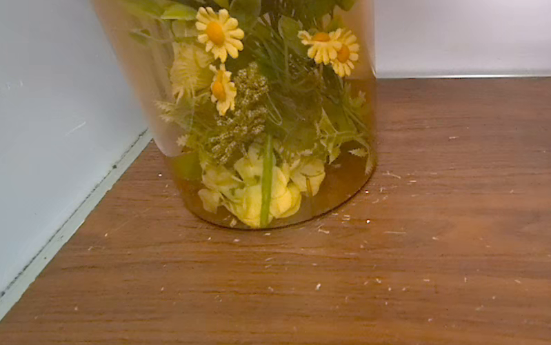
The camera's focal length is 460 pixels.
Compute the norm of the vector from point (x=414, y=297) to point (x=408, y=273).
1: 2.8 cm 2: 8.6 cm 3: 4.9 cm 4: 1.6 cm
4

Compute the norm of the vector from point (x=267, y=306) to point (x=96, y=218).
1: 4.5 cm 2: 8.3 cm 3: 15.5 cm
3

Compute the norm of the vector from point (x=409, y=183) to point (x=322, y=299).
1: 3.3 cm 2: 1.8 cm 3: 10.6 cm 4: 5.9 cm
3

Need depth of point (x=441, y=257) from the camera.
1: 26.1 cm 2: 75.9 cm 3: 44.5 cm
1

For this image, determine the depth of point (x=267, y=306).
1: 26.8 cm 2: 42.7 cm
1

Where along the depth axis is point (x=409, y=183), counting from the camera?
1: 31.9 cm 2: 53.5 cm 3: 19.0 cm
1

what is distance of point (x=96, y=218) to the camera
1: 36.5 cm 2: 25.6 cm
1

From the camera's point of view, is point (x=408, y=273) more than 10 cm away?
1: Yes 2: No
1

